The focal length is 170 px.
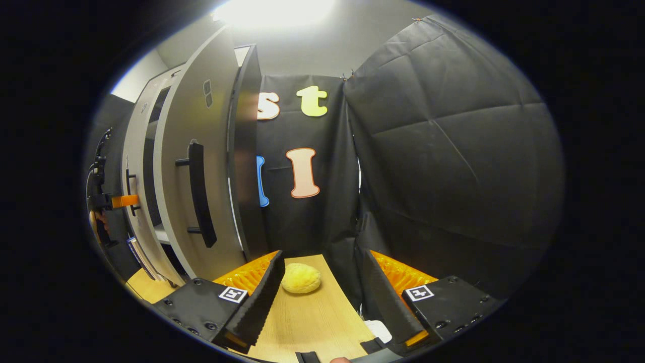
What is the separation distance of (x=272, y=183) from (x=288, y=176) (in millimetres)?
110

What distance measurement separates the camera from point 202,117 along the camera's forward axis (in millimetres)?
191

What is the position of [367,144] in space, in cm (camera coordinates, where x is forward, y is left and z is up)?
(79.9, -22.6, 23.7)

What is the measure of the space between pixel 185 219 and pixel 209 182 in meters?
0.12

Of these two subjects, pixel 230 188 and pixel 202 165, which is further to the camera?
pixel 230 188

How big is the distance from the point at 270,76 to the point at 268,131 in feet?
1.77

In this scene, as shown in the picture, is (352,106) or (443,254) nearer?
(443,254)

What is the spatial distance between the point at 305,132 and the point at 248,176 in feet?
1.95

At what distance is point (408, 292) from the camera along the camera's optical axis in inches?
2.38

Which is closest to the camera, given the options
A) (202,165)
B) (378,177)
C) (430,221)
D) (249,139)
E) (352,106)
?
(202,165)

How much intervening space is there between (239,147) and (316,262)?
0.75 meters

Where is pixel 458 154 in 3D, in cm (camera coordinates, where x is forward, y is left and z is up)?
(32.8, -37.3, 9.8)

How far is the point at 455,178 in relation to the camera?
34.6 centimetres

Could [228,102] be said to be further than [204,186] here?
Yes

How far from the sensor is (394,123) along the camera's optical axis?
0.56m

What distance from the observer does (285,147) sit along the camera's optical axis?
934 mm

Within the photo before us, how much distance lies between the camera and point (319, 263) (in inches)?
30.92

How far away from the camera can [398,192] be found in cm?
61.3

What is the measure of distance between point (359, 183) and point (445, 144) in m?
0.63

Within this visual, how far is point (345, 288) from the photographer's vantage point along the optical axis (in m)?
0.99

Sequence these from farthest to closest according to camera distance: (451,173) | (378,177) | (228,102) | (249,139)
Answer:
1. (378,177)
2. (249,139)
3. (451,173)
4. (228,102)

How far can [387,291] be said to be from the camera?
0.07 m

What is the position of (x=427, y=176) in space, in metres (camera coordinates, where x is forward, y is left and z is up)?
(0.449, -0.336, 0.031)
